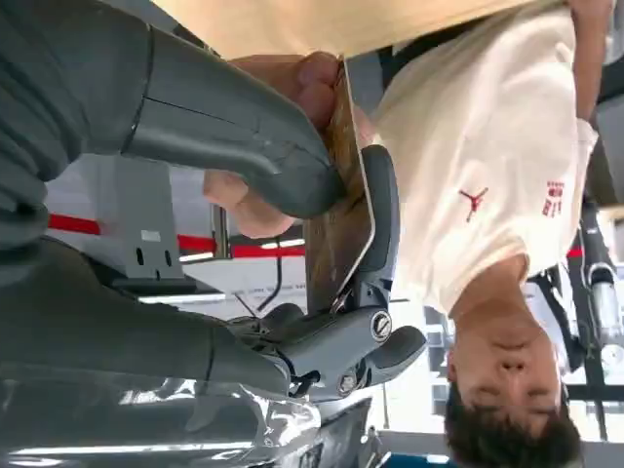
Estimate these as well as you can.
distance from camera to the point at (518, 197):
28 in
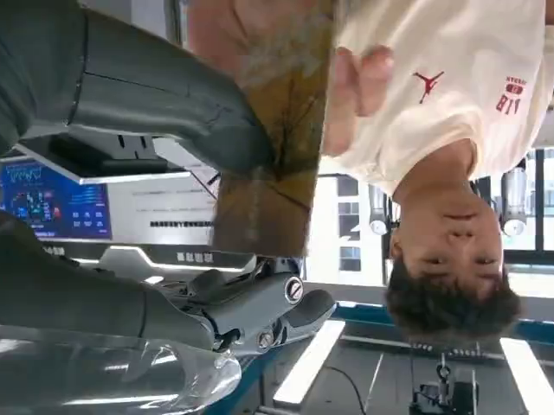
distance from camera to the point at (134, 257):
231 in
